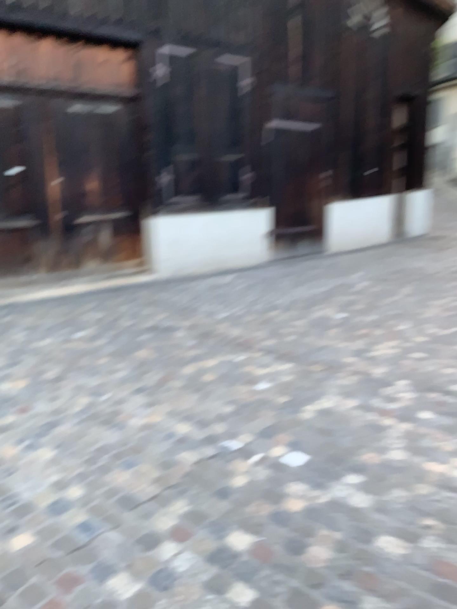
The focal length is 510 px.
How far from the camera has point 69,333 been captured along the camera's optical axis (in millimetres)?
4465

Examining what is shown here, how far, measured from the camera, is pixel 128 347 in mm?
4031

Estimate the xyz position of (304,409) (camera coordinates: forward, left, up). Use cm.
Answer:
(289, -44, -63)

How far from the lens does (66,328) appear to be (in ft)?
15.2

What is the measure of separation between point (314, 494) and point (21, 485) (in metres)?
1.28

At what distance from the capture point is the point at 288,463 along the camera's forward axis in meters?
2.35

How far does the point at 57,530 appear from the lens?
1976mm

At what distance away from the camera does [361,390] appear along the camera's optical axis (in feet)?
10.2

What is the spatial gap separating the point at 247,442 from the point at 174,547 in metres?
0.77

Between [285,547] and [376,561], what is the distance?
0.31 m

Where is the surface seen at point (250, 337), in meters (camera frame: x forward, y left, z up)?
(4.22, -0.18, -0.33)

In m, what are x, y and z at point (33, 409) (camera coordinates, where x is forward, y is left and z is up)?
(2.99, 1.13, -0.65)

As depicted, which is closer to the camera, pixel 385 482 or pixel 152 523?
pixel 152 523

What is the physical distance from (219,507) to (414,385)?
5.38 ft

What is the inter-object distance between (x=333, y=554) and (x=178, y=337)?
2630 mm

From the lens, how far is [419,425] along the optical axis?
105 inches

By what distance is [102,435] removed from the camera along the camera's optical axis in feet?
8.75

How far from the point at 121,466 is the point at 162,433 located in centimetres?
34

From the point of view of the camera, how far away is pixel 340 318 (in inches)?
186
